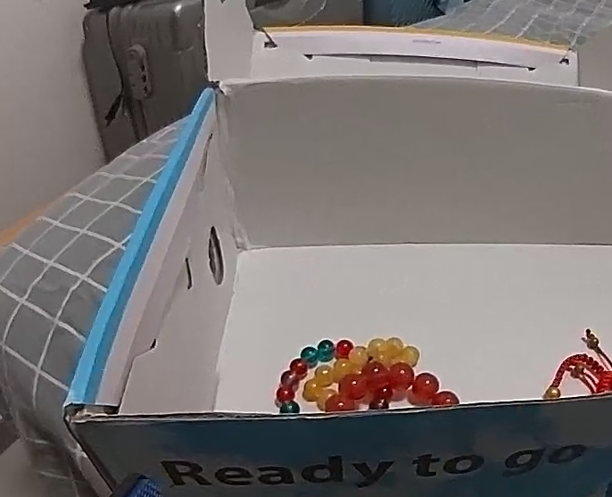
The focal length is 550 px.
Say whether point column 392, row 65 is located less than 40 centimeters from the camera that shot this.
no
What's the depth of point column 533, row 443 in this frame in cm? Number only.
13.5
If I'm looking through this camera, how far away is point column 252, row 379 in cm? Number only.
28.6
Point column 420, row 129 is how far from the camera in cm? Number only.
32.7
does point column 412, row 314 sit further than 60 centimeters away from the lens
no
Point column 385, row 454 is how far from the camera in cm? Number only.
13.7
